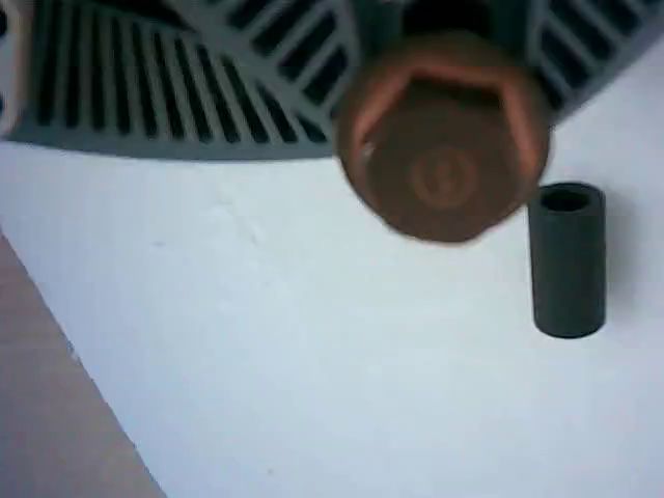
distance from camera to the spot at (231,444) (meters)	0.200
Euclidean distance the spot at (71,442) to the spot at (135,432) (meters)	0.023
the spot at (135,432) depth (meters)	0.190
camera-nearest of the spot at (25,231) and the spot at (71,442)	spot at (71,442)
